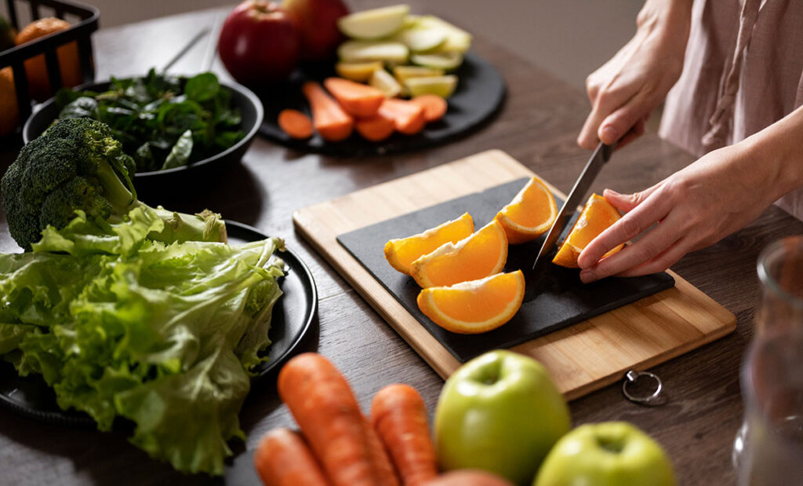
> For the black bowl near (x=215, y=161) and the orange wedge near (x=474, y=302), whose distance to the camera is larger?
The black bowl is more distant.
> Give me the depth of the black plate near (x=539, y=291).
About 83.0 cm from the camera.
> What's the range from the camera to the sliced apple near (x=372, y=52)?
117.1 cm, roughly.
